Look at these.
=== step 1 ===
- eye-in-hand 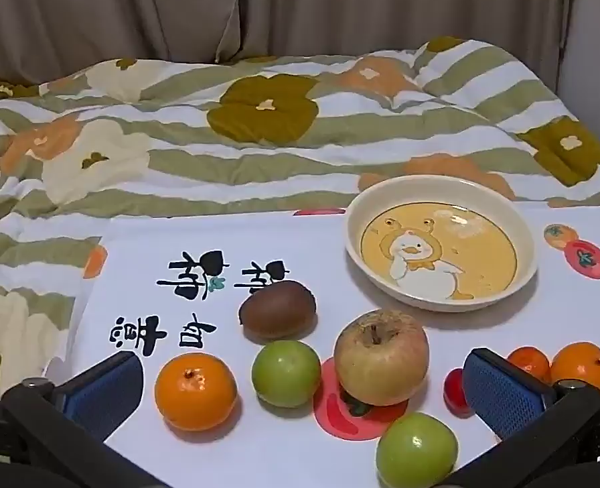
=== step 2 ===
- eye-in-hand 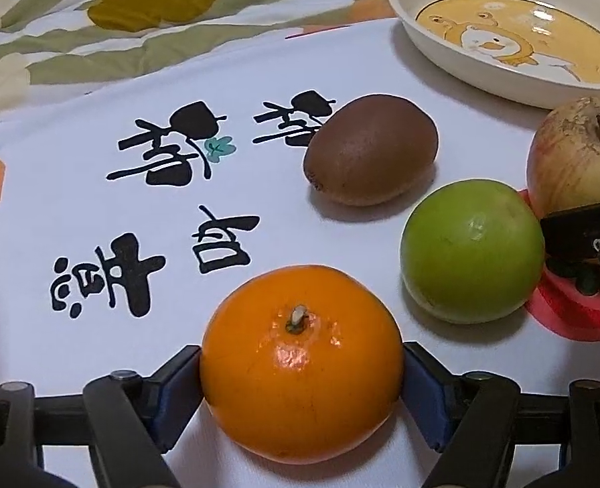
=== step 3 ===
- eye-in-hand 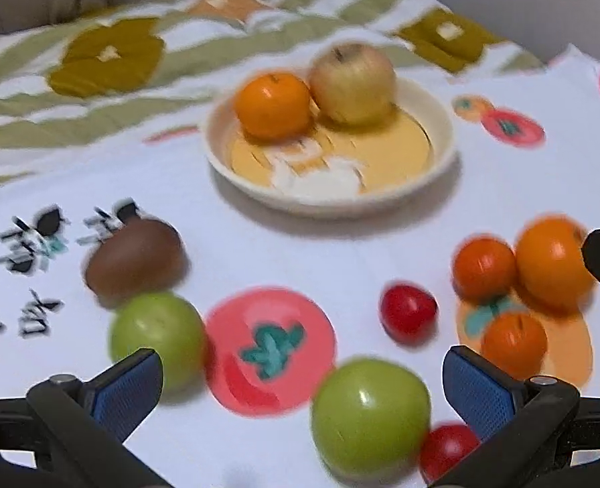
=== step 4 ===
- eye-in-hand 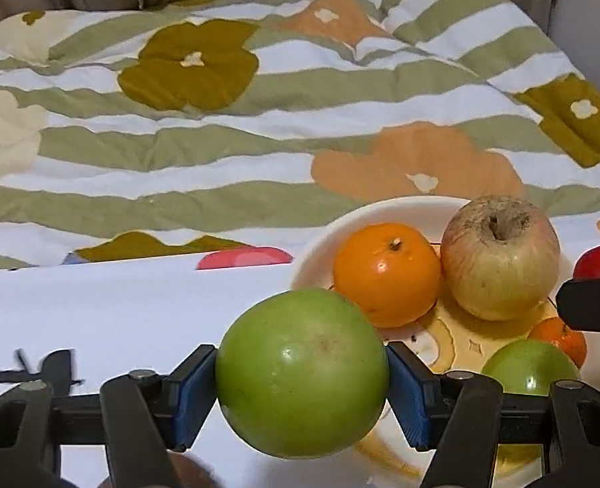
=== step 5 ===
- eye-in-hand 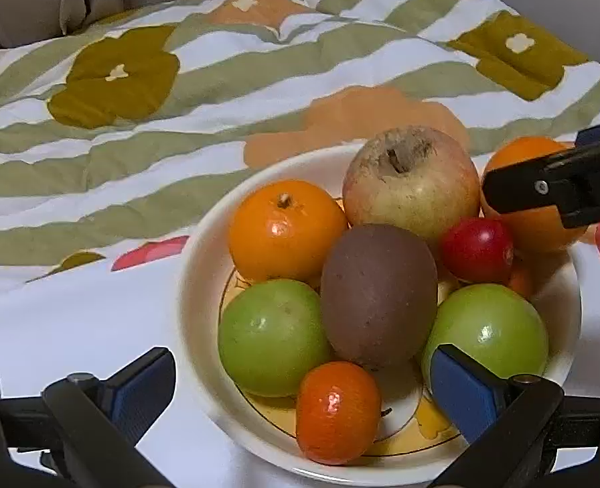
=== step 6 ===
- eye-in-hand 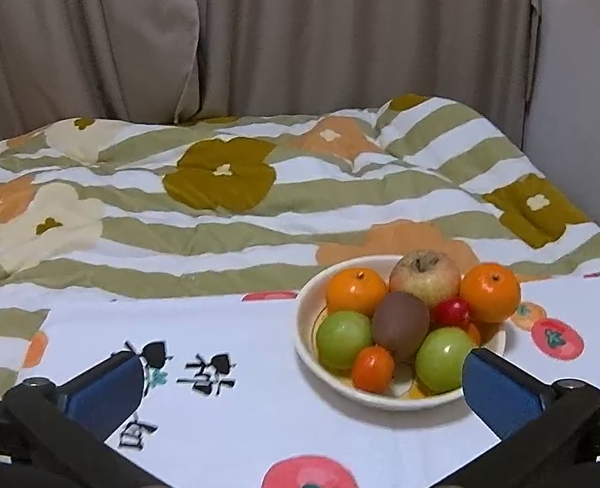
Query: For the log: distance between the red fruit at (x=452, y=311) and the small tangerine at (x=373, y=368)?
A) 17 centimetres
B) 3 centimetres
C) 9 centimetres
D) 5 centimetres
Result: C
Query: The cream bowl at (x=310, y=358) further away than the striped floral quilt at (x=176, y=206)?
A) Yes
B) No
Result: B
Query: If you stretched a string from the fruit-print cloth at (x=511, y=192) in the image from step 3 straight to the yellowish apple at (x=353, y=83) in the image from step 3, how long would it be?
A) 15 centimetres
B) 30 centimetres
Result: A
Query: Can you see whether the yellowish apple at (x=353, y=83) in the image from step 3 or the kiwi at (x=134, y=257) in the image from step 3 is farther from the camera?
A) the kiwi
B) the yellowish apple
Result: B
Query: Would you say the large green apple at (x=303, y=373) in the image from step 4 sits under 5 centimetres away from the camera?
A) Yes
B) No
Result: B
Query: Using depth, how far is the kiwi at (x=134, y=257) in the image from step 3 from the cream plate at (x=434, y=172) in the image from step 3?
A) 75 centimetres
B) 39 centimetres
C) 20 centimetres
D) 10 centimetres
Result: C
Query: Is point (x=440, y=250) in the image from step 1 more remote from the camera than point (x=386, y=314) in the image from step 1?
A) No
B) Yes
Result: B
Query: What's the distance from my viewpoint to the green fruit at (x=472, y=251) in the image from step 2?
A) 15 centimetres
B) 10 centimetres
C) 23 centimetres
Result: A
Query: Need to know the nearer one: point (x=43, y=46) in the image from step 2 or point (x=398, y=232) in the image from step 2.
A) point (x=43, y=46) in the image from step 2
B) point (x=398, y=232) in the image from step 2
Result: B
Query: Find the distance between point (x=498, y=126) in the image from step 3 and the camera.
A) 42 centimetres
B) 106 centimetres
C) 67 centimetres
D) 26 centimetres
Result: A
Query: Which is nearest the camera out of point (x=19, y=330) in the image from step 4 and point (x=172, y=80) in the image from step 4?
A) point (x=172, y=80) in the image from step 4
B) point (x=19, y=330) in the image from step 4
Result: B
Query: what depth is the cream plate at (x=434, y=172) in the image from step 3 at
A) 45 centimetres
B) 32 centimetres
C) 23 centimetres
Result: B
